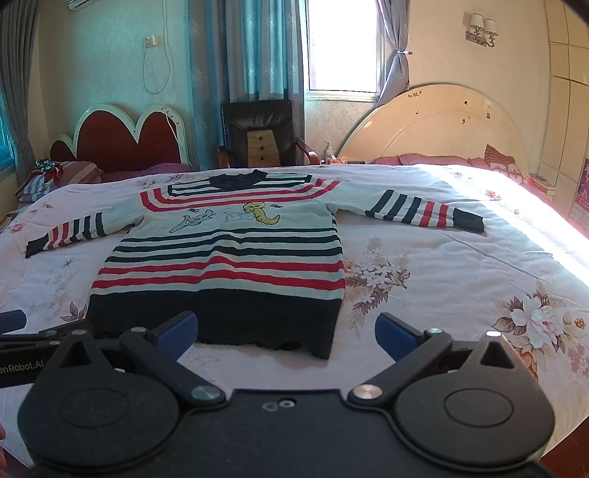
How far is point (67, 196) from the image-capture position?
71.3 cm

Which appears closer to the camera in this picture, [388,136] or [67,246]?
[67,246]

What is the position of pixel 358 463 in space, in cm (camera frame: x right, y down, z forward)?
(1.3, 3.9, 3.9)

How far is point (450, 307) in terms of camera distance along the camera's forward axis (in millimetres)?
341

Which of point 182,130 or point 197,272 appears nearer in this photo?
point 197,272

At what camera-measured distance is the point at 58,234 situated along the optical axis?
0.54m

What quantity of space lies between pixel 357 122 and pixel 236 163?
0.96 m

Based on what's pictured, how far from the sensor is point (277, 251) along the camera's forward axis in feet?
1.49

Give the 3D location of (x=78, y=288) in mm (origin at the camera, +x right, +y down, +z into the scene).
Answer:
(-383, 66, 387)

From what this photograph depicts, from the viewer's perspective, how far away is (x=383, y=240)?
482 mm

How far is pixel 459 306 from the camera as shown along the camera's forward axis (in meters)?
0.34

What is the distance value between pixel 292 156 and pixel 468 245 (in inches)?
56.89

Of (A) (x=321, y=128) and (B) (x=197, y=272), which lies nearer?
(B) (x=197, y=272)

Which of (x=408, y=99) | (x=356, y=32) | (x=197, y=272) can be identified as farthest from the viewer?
(x=408, y=99)

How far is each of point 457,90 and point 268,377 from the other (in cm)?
233.7

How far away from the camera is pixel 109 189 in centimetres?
76.0

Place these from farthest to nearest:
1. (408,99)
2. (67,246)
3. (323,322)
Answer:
(408,99) > (67,246) > (323,322)

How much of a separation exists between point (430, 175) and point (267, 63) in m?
1.37

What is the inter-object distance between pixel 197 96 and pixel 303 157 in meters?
0.86

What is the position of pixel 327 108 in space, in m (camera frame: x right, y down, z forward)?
(0.277, -1.044, 1.789)

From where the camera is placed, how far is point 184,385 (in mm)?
59

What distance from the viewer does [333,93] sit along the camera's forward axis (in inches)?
67.86

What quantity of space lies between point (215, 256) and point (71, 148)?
7.630ft
